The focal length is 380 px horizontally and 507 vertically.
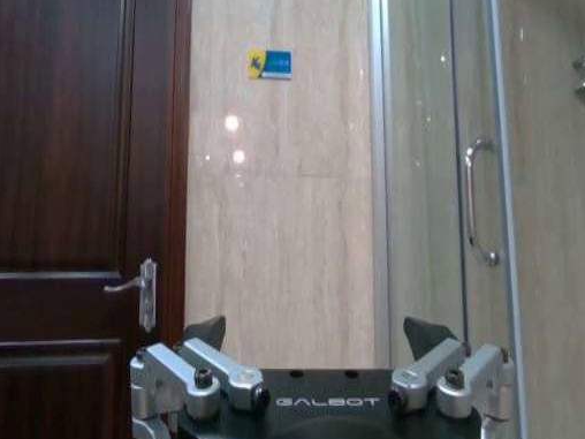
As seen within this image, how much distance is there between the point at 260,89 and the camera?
3.358ft

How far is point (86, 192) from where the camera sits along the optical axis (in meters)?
1.043

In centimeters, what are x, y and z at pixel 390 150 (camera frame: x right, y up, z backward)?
(26.8, 13.9, -100.8)

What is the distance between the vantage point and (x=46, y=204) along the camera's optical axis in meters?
1.031

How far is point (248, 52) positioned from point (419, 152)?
0.509 metres

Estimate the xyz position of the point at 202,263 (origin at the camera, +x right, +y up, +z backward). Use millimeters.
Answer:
(-225, -83, -966)

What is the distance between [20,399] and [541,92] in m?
1.582

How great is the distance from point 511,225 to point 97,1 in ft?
3.755

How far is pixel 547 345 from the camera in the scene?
1034mm

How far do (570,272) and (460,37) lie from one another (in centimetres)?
74.6

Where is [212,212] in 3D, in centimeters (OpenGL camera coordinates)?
(-20.2, 1.4, -98.0)

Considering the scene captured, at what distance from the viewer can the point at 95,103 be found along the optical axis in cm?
106.4

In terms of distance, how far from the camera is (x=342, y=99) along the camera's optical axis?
104.8 cm

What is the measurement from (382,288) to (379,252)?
7.1cm

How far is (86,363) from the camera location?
100.7cm

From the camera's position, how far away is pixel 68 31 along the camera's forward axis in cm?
107.4

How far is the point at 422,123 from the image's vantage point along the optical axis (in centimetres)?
101.4

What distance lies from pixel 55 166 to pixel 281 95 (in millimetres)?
637
